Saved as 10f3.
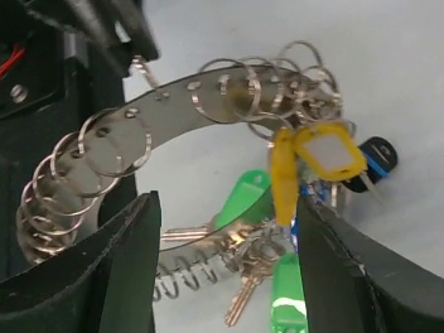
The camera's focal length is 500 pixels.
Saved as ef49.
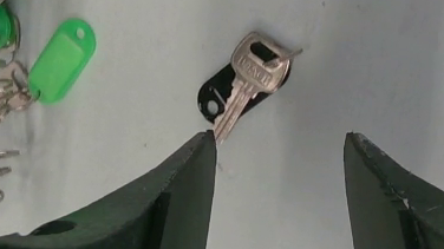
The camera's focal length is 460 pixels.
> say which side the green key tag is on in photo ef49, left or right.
Left
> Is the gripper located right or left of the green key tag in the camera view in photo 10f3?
Left
